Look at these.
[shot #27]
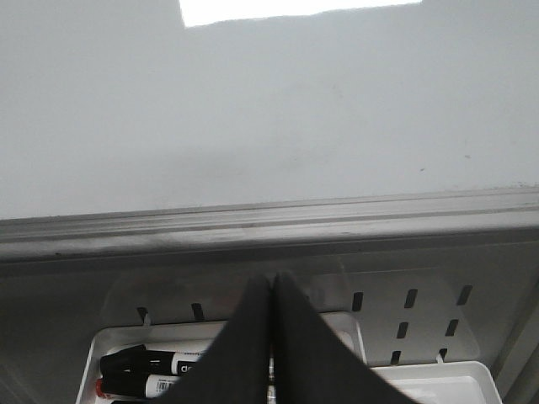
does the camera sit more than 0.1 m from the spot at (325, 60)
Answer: Yep
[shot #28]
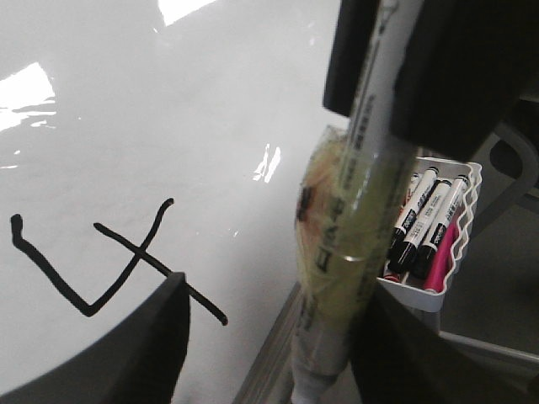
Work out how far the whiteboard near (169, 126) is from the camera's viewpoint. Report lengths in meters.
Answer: 0.203
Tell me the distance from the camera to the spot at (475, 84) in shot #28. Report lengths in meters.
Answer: 0.076
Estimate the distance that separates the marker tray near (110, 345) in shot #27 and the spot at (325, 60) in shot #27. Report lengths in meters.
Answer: 0.269
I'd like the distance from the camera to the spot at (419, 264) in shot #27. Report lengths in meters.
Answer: 0.275
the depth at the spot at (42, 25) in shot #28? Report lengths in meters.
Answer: 0.189
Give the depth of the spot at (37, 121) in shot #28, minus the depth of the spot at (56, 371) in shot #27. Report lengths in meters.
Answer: -0.189
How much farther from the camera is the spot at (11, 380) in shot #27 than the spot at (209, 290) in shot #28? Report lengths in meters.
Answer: 0.180
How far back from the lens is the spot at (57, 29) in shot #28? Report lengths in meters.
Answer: 0.192
